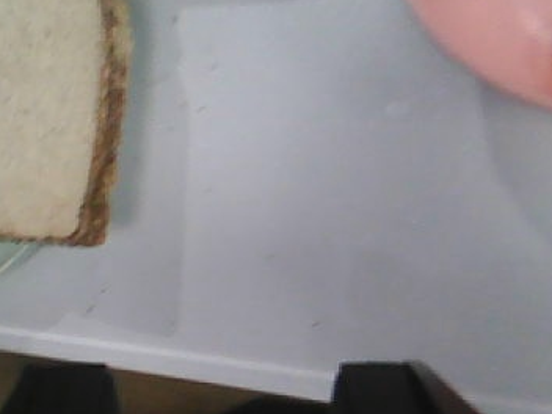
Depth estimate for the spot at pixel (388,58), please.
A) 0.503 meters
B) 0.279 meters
B
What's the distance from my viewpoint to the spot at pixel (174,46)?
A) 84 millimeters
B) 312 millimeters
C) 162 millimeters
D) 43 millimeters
B
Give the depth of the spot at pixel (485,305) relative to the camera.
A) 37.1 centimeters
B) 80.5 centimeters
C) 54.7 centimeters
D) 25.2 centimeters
D
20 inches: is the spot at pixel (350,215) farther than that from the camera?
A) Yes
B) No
B
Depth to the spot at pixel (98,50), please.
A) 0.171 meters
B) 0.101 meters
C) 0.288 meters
C
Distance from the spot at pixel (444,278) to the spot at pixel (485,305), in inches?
0.6 inches
